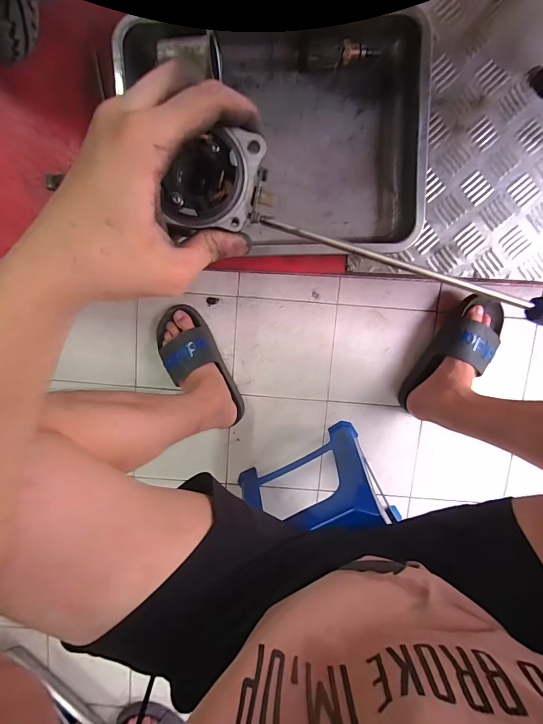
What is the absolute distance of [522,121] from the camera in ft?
1.595

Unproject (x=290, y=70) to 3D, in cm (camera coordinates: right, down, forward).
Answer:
(2.6, -38.8, 47.3)

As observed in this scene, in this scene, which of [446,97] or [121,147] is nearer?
[121,147]

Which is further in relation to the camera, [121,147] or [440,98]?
[440,98]

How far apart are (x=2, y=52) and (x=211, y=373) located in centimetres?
47.8

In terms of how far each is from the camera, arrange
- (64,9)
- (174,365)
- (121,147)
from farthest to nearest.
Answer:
1. (174,365)
2. (64,9)
3. (121,147)

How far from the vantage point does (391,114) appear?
0.480 m

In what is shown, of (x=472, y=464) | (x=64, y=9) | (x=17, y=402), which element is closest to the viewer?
(x=17, y=402)

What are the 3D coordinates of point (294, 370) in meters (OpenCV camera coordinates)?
(0.047, 0.018, 0.730)

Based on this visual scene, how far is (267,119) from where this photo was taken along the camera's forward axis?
485mm

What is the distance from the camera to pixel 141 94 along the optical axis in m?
0.175

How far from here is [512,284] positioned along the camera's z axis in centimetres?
51.5

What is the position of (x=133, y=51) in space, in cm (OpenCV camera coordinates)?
(-18.1, -40.6, 46.5)

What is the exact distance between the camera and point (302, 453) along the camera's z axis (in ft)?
2.480

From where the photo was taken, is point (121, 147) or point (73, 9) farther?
point (73, 9)

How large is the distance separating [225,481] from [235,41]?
0.750 metres

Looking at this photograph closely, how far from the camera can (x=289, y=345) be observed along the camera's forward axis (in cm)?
72.0

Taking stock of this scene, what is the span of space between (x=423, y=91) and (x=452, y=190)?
12.9cm

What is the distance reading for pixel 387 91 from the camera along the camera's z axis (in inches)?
18.69

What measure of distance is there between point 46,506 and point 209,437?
50.0 centimetres

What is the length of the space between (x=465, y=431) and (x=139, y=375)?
0.619 m

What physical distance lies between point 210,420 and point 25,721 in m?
0.446

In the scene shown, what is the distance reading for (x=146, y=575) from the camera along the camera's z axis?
306mm
